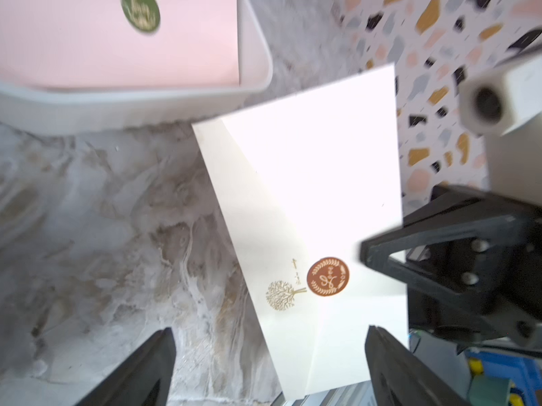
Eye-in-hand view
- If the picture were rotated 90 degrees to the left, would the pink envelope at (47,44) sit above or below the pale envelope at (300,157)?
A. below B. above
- A
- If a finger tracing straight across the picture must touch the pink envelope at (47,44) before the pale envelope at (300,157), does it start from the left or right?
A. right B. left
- B
